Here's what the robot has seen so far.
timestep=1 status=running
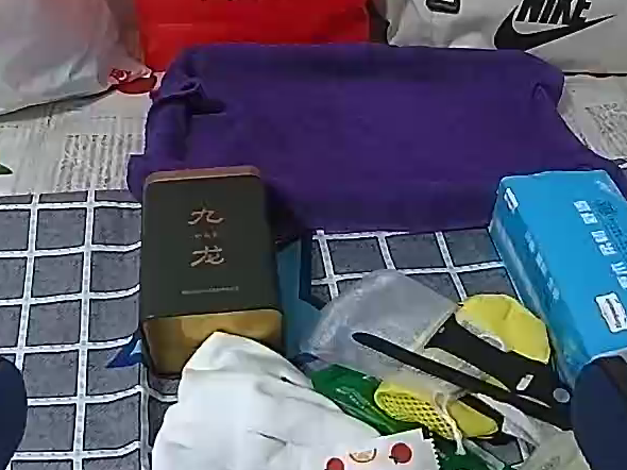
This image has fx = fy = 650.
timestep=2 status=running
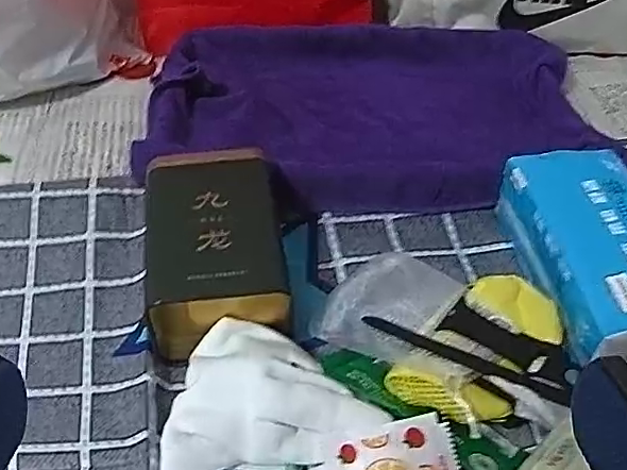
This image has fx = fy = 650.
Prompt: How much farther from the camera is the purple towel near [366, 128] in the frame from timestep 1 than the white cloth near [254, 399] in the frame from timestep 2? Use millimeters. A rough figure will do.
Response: 253 mm

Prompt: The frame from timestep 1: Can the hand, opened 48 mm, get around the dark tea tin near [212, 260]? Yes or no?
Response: no

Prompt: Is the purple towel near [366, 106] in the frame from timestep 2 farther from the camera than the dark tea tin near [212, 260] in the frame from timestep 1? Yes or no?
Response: yes

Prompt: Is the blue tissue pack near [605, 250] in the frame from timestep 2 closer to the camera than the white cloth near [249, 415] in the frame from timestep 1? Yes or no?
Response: no

